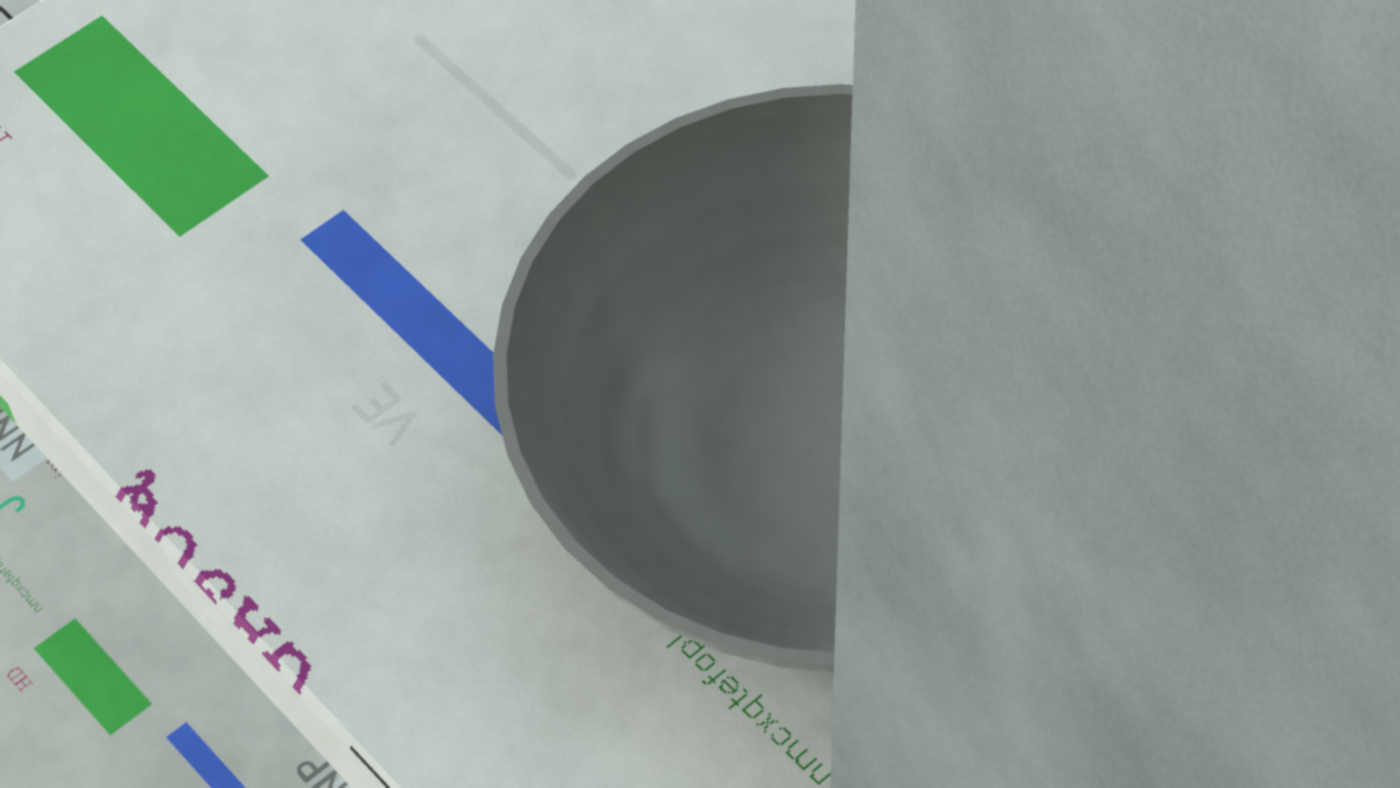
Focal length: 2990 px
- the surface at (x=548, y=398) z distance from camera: 26.9 inches
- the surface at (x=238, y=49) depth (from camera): 30.4 inches
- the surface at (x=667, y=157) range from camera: 27.9 inches
